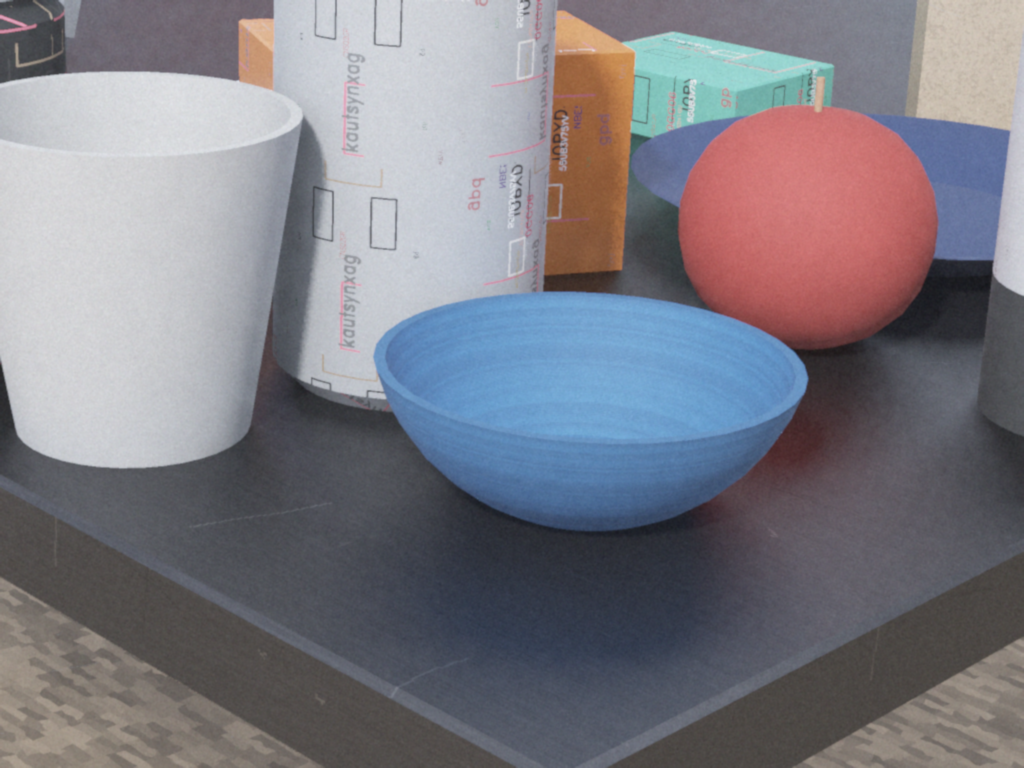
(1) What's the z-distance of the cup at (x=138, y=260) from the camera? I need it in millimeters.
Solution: 542
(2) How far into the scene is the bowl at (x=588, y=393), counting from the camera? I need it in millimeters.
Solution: 601
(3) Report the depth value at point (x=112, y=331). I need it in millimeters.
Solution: 550
